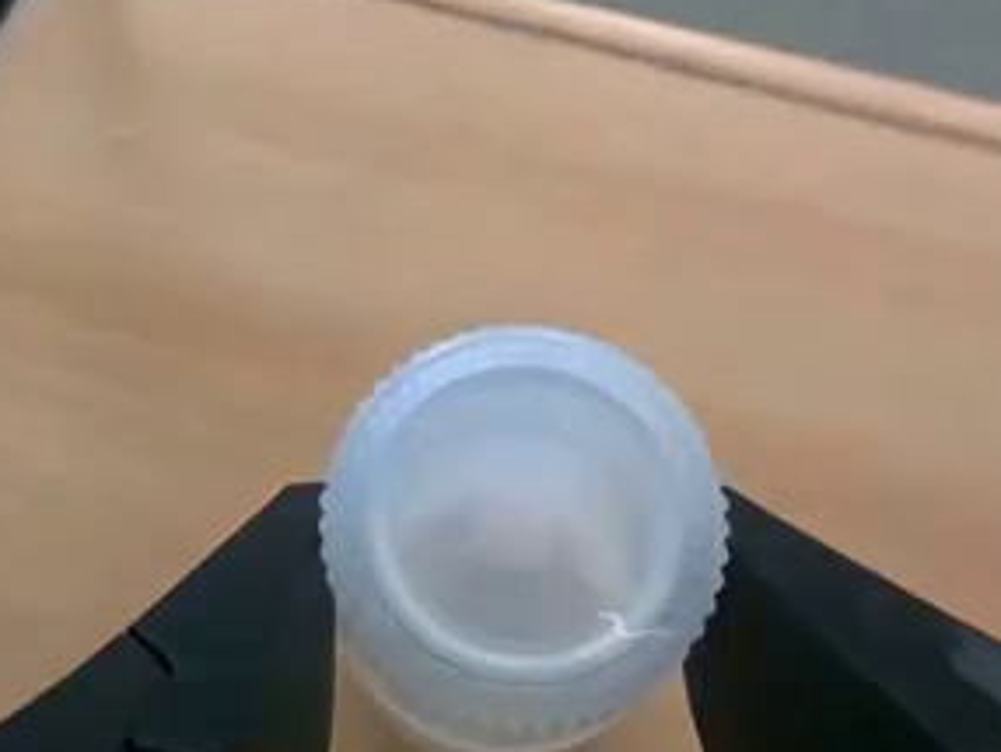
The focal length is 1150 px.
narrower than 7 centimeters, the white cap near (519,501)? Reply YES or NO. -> YES
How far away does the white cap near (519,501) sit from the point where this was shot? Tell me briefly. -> Depth: 8.7 centimeters.
